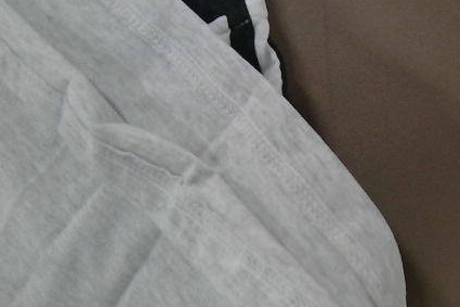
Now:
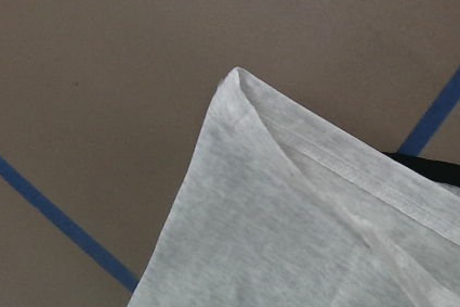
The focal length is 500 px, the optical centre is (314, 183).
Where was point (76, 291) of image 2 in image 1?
out of view
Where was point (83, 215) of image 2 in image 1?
out of view
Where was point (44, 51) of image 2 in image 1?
out of view
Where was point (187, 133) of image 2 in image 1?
out of view
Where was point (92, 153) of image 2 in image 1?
out of view
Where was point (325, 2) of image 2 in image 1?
out of view
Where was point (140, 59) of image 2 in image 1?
out of view
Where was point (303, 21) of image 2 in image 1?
out of view
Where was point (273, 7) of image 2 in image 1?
out of view
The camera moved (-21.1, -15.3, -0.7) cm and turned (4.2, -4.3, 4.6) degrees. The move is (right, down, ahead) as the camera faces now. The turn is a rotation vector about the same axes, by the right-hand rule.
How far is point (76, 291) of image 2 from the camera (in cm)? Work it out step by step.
Match in image 1: out of view, so can't triangulate
Depth by eye ~ 30.3 cm
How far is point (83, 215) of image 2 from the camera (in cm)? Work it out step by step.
Match in image 1: out of view, so can't triangulate
Depth by eye ~ 30.2 cm
